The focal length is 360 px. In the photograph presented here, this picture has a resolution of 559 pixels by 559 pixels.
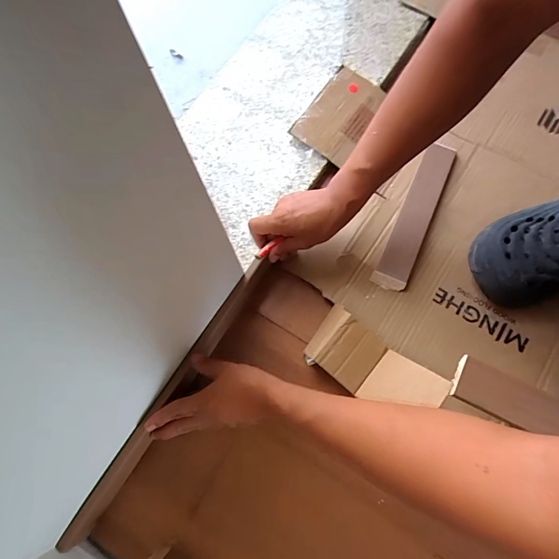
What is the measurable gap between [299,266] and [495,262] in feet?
0.874

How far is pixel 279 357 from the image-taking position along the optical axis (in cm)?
52.2

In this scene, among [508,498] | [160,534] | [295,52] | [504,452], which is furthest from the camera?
[295,52]

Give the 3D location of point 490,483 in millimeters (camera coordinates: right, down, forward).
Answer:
(142, 137, 243)

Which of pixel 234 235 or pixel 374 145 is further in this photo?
pixel 234 235

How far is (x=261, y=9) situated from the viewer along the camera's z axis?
3.716 feet

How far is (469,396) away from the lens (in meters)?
0.407

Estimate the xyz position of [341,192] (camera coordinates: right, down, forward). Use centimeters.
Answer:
(7.9, -11.0, 45.7)

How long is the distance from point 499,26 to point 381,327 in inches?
14.02

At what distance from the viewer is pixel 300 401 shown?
36.8 centimetres

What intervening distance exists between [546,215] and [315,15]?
1.860 ft

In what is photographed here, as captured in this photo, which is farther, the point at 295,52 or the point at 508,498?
the point at 295,52

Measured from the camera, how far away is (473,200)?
0.573 meters

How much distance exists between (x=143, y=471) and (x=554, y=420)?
19.62 inches

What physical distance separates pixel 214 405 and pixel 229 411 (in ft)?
0.064

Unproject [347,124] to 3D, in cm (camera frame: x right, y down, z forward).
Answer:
(11.2, -25.7, 60.0)

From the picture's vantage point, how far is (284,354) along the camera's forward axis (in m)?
0.521

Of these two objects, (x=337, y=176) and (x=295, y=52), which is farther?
(x=295, y=52)

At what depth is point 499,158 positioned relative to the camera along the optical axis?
591 millimetres

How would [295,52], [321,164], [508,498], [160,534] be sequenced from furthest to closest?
[295,52] → [321,164] → [160,534] → [508,498]

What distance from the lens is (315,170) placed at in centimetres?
58.5

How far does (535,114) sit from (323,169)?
365mm

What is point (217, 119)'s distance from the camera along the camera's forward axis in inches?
26.01
